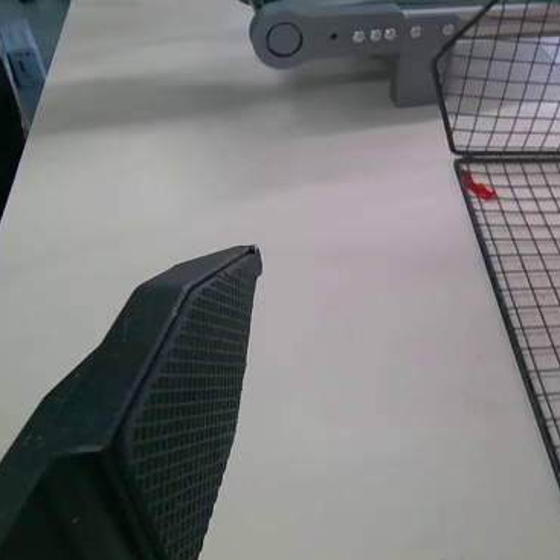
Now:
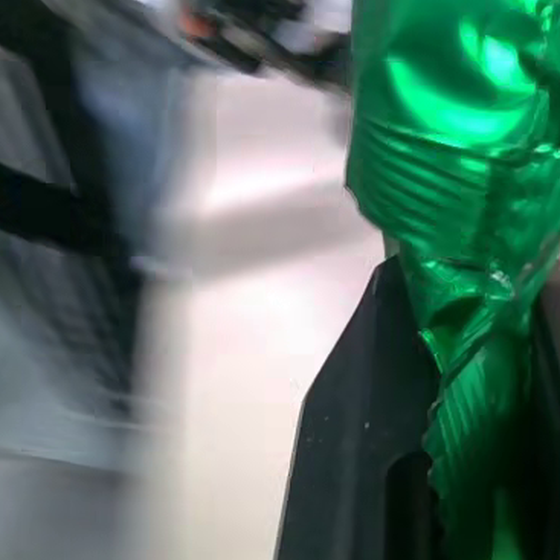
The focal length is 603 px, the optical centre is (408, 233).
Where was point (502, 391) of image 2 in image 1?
moved
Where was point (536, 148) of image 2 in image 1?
moved
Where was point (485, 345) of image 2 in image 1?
moved
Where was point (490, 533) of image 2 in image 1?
moved
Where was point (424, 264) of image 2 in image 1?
moved
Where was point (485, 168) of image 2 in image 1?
moved
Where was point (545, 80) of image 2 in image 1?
moved
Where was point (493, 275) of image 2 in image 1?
moved
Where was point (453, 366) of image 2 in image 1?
moved
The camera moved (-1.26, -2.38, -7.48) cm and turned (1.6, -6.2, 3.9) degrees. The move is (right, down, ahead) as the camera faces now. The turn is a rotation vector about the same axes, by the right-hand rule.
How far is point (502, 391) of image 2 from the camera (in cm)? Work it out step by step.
Same point in image 1: it moved, so can't triangulate
Estimated depth ≈ 6.5 cm
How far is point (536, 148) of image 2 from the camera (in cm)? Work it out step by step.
Same point in image 1: it moved, so can't triangulate
Estimated depth ≈ 6.3 cm
